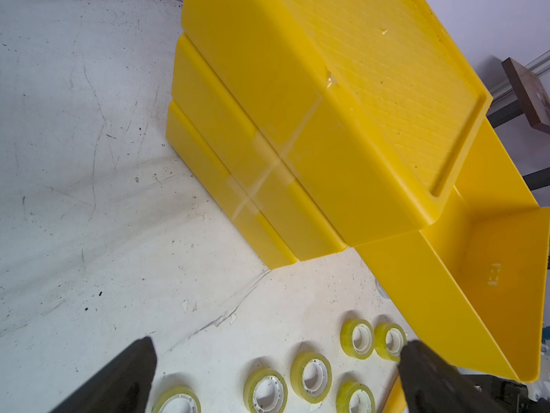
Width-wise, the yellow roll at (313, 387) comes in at five centimetres.
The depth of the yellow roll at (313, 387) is thirty-one centimetres.
